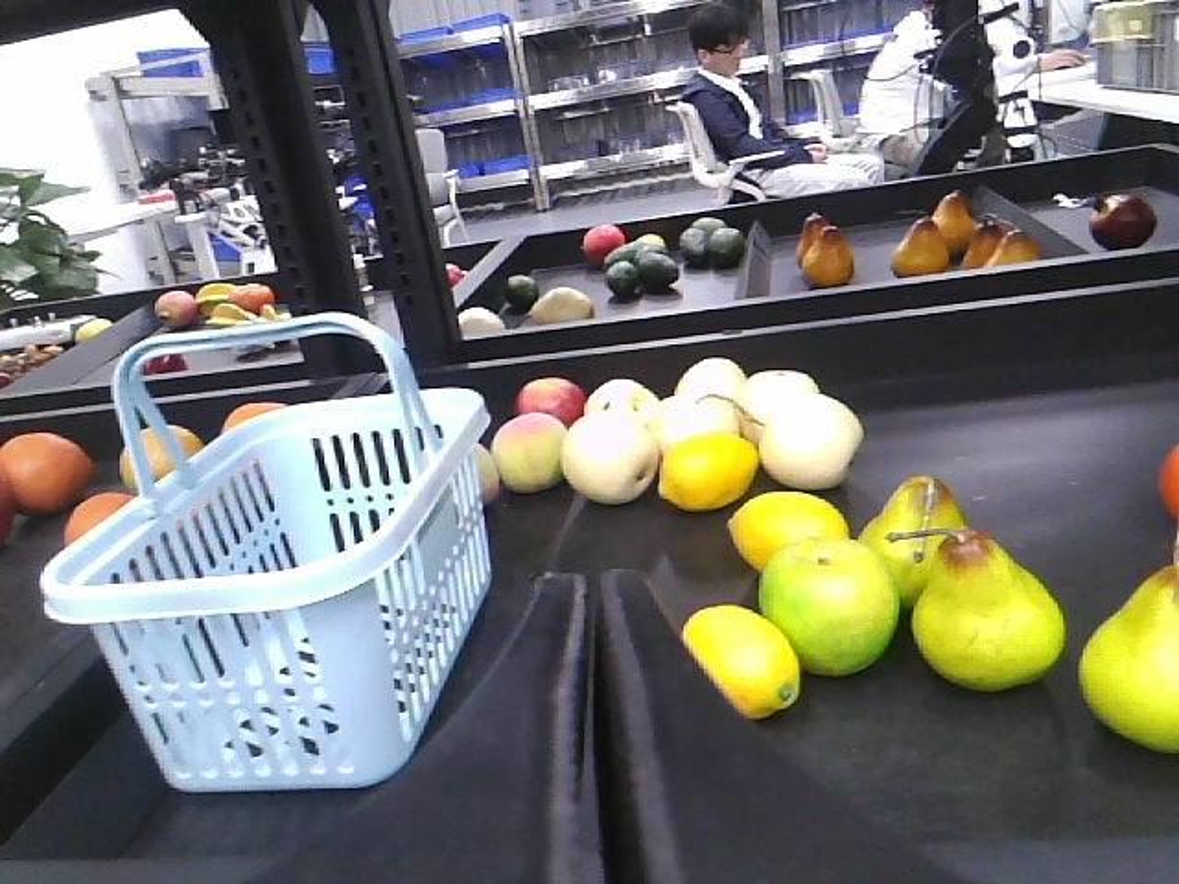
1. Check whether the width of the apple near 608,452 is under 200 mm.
Yes
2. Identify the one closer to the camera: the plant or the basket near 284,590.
The basket
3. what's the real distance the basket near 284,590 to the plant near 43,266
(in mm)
Approx. 2782 mm
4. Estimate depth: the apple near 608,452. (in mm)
Approx. 770 mm
